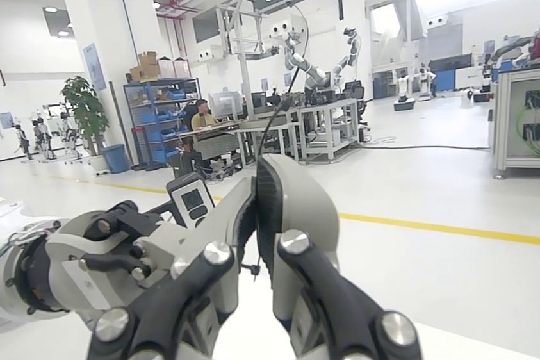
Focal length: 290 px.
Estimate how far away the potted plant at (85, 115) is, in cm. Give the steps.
Real span ~ 49.9 cm
Opposite edges: (75, 121), (103, 108)
Span in the image = sqrt((103 - 75)**2 + (121 - 108)**2) = 31 px
Depth = focal length * real span / span in the image = 290 * 49.9 / 31 = 466.8 cm
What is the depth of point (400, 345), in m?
0.07
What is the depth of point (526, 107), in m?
2.42
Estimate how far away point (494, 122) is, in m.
2.55
